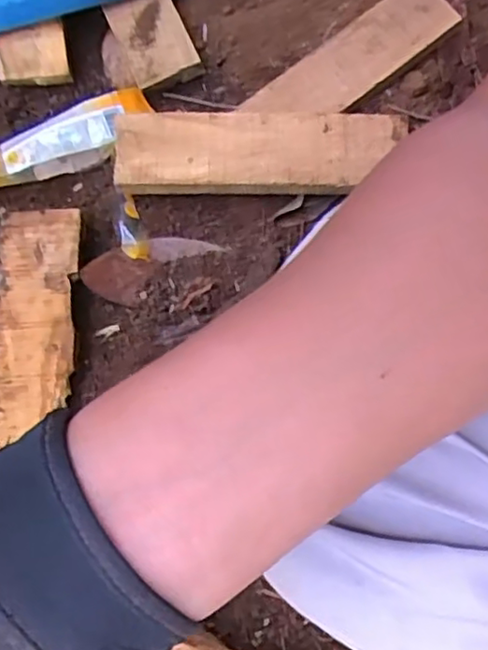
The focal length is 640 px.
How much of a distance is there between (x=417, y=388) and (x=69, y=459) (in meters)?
0.107

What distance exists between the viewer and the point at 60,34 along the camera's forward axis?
611mm

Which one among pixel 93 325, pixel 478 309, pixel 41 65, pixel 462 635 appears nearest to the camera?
pixel 478 309

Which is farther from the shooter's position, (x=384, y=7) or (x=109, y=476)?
(x=384, y=7)

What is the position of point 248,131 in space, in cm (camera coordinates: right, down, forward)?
(0.4, -16.0, 52.3)

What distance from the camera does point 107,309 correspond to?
537 mm

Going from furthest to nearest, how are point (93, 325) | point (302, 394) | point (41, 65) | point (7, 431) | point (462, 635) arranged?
point (41, 65)
point (93, 325)
point (7, 431)
point (462, 635)
point (302, 394)

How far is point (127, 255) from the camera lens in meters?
0.544

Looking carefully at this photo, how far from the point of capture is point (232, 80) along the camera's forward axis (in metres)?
0.594

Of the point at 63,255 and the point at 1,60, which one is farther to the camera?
the point at 1,60

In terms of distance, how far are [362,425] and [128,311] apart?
0.364 meters

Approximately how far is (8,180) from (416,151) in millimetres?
411

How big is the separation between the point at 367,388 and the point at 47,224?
40.7cm

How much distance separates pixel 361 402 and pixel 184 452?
0.183 feet

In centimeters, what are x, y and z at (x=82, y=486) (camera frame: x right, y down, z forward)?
(-4.1, 4.2, 17.3)

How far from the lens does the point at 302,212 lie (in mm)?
536

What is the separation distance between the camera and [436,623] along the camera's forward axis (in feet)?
0.911

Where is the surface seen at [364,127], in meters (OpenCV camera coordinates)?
(0.098, -0.161, 0.510)

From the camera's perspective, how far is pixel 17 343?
0.503m

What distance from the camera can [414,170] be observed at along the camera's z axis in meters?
0.252

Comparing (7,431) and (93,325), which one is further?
(93,325)

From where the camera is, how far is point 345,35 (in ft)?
1.812

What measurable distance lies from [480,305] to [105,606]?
0.146 m
